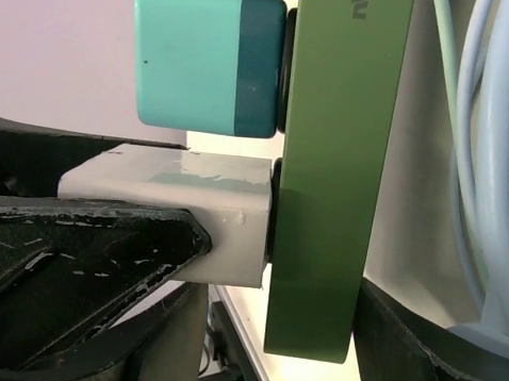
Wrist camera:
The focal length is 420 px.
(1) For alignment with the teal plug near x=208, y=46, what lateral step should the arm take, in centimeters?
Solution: Left: 2.0 centimeters
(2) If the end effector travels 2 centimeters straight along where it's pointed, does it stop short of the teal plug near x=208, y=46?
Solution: Yes
